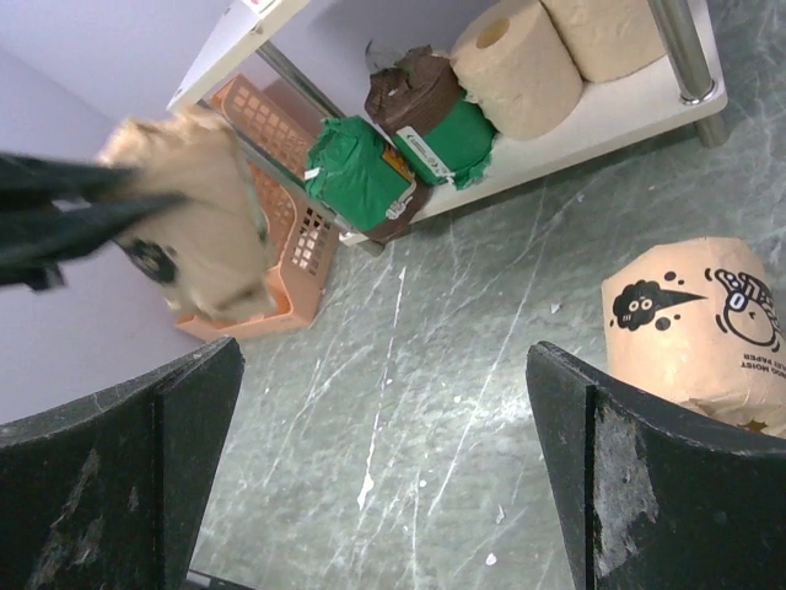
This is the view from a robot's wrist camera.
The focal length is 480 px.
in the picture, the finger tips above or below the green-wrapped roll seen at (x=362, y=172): Below.
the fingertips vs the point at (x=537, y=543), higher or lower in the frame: Higher.
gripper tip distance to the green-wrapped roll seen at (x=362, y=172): 44.8 centimetres.
